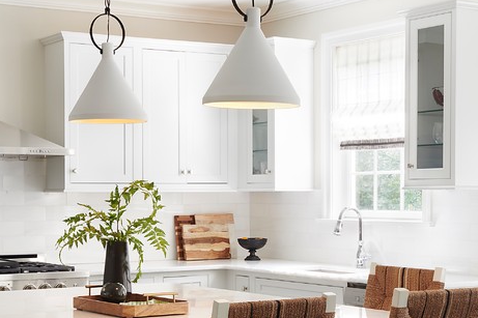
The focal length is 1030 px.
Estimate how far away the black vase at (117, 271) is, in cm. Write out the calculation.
Edge pixels: (124, 241), (124, 295)
True size ≈ 22.1 cm
Size in the image = 295 - 241 = 54 px
Distance = focal length * true size / size in the image = 1030 * 22.1 / 54 = 421.5 cm
